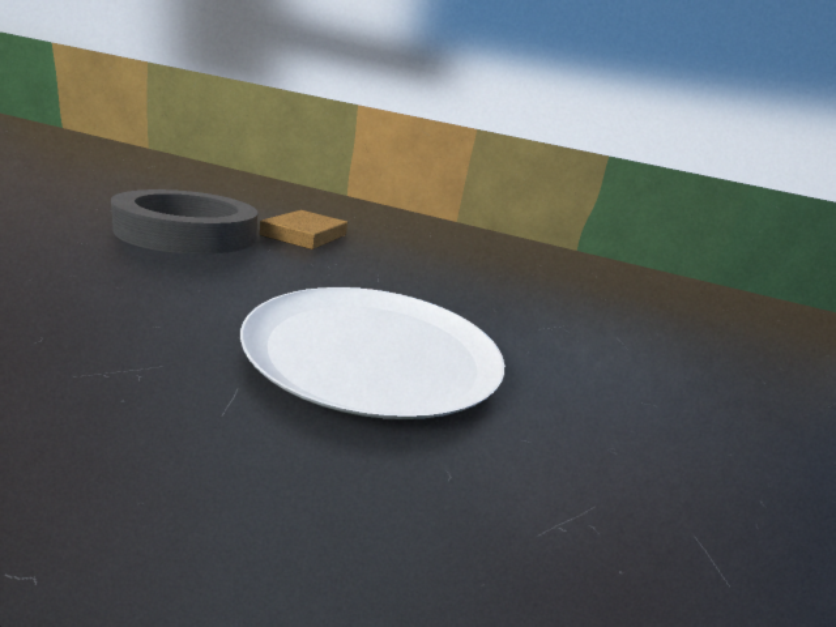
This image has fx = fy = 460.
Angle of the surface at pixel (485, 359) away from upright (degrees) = 64
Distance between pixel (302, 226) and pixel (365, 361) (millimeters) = 219
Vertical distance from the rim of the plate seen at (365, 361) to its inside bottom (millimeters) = 8
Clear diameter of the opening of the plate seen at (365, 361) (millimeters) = 139
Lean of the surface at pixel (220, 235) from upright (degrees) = 0
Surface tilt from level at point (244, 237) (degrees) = 90
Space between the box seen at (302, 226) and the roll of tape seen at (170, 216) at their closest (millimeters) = 4
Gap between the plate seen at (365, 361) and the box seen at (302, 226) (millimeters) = 113
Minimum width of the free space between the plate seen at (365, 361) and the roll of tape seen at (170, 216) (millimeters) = 107
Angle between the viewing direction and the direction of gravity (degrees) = 67
